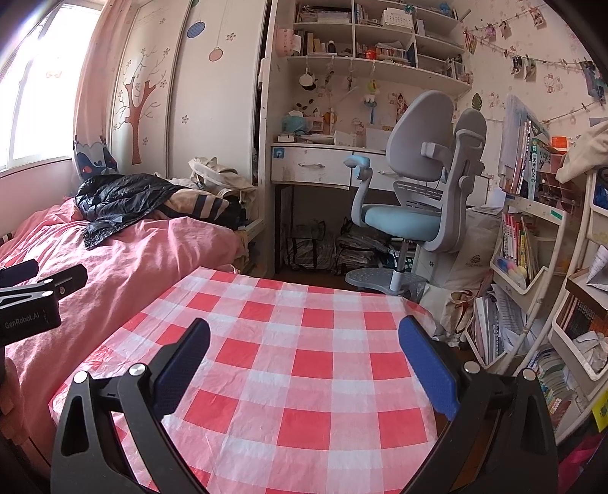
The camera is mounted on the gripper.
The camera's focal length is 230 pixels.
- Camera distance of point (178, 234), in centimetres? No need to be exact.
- 61 cm.
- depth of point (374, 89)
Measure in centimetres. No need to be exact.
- 121 cm.
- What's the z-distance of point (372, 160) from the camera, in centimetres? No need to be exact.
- 106 cm.
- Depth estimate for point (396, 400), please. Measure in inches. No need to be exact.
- 9 in.
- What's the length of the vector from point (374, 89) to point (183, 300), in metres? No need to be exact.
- 1.58 m.
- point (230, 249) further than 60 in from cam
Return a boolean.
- False
